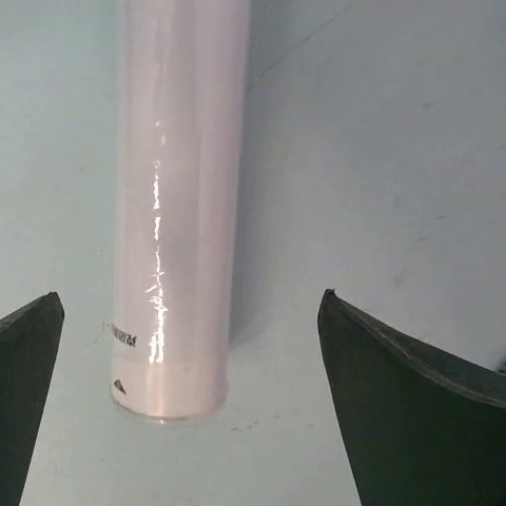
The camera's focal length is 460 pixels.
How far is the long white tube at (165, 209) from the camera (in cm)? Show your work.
True span ≈ 6.0 cm
Endpoints: (115, 209), (236, 211)
Apparent span = sqrt((236 - 115)^2 + (211 - 209)^2) = 121 px
Depth = focal length * true span / apparent span = 460 * 6.0 / 121 = 22.8 cm
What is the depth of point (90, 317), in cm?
27.5
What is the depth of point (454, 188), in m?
0.31
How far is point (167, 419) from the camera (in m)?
0.23
